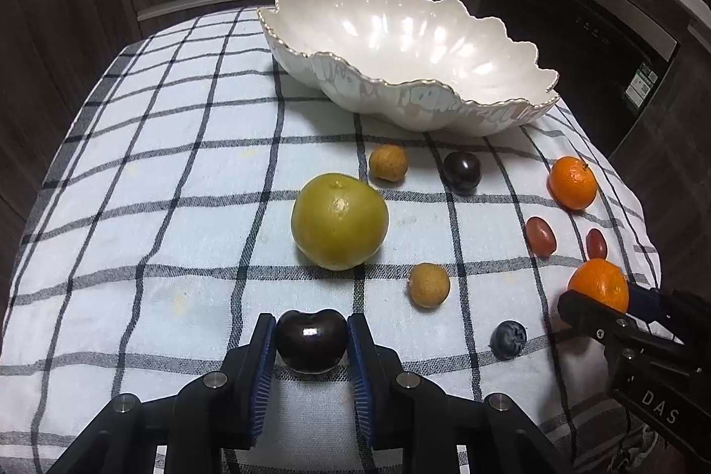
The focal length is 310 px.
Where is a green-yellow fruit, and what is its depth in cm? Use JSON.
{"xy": [340, 218], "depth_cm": 13.4}
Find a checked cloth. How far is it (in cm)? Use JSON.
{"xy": [156, 245], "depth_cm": 17.0}
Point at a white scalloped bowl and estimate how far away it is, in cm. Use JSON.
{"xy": [396, 54], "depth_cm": 28.6}
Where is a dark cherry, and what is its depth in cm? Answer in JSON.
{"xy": [310, 340], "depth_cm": 11.0}
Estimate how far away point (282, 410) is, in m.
0.128
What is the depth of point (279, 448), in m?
0.119
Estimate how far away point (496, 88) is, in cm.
24.8
